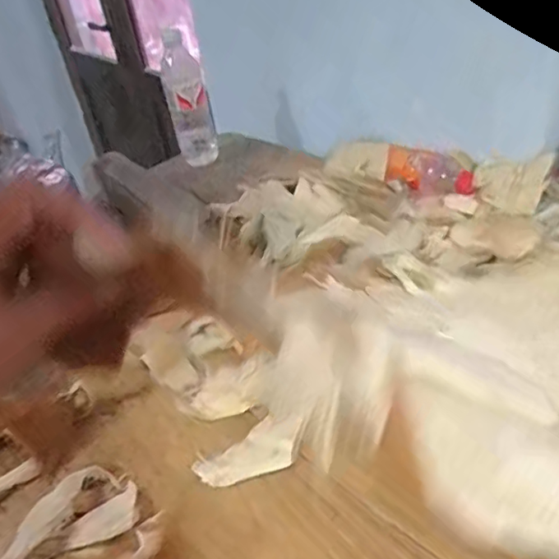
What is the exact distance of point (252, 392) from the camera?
580 mm

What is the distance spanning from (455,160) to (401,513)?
0.519 m

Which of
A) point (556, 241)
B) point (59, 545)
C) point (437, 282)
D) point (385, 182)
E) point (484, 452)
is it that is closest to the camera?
point (484, 452)

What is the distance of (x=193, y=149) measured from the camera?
3.502ft

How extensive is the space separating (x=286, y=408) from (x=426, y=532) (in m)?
0.165

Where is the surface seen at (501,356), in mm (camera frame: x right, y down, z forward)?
(123, 42, 322)

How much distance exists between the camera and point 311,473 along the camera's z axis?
510 millimetres

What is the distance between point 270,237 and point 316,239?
5.8 cm

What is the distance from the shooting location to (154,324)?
65.5cm

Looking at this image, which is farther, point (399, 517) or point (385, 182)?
point (385, 182)

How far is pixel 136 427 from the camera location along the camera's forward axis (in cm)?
58.1

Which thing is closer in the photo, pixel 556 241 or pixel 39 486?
pixel 39 486

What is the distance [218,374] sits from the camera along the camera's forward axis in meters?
0.608

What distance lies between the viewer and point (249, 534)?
47.2 centimetres

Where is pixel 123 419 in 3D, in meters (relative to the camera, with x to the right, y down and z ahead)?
(-0.159, 0.143, 0.597)

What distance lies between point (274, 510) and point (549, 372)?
0.274 meters

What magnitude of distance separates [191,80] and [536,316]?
0.789m

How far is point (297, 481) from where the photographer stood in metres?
0.507

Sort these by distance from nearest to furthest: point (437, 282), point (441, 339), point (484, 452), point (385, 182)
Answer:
point (484, 452)
point (441, 339)
point (437, 282)
point (385, 182)

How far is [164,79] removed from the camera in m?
0.987

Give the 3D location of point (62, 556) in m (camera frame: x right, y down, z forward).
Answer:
(-0.176, 0.225, 0.473)

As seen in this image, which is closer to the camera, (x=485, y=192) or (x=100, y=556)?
(x=100, y=556)

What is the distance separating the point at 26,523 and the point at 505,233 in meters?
0.580
